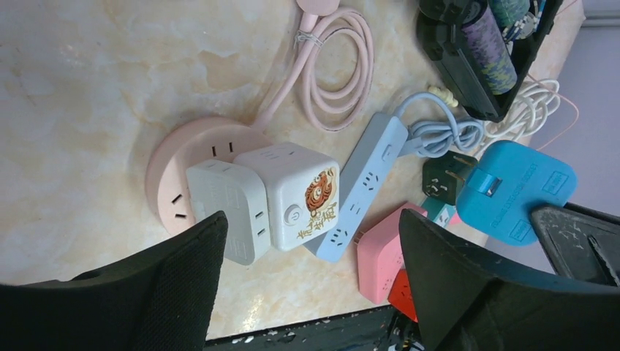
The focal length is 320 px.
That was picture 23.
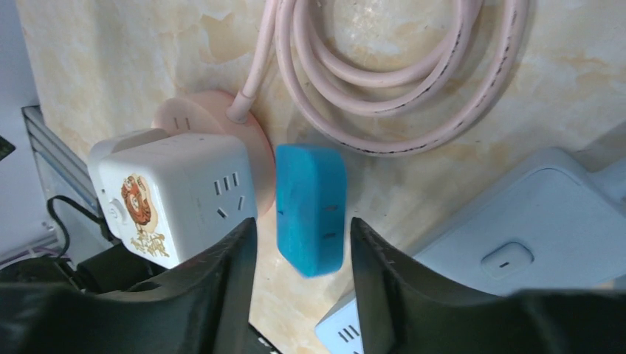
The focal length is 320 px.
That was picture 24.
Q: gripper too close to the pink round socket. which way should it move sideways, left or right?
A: right
